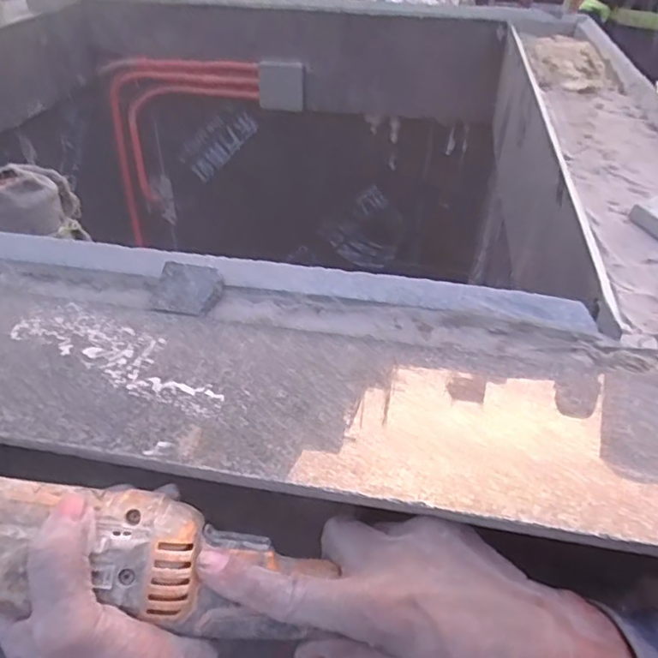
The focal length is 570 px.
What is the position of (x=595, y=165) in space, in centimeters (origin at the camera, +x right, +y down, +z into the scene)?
(36.7, -22.4, 78.4)

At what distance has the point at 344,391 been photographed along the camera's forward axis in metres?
0.387

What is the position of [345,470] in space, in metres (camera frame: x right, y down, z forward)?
(0.009, 0.076, 0.306)

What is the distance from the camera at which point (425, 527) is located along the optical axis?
294mm

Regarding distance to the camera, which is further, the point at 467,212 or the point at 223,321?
the point at 467,212

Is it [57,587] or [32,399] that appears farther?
[32,399]

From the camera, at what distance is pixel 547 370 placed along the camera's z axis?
0.451 meters

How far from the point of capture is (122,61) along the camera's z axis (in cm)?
157.9

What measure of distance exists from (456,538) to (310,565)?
0.079m

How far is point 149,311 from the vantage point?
1.637 feet

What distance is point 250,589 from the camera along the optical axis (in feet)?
0.910

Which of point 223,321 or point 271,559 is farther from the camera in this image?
point 223,321

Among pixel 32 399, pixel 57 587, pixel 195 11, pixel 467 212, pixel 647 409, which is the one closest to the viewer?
pixel 57 587

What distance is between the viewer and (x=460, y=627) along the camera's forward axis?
0.257 m

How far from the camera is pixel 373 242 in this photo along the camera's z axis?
1859 mm

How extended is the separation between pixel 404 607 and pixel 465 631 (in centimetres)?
2.9

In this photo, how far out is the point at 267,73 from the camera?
1.490 meters

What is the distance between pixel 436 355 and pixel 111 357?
250 millimetres

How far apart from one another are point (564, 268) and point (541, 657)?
0.497 meters

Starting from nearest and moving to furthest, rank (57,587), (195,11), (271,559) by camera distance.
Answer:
(57,587)
(271,559)
(195,11)

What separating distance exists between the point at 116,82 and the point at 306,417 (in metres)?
1.585

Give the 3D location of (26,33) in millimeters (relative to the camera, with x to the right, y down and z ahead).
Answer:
(-748, -731, 1414)

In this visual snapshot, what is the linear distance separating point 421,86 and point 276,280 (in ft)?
4.218
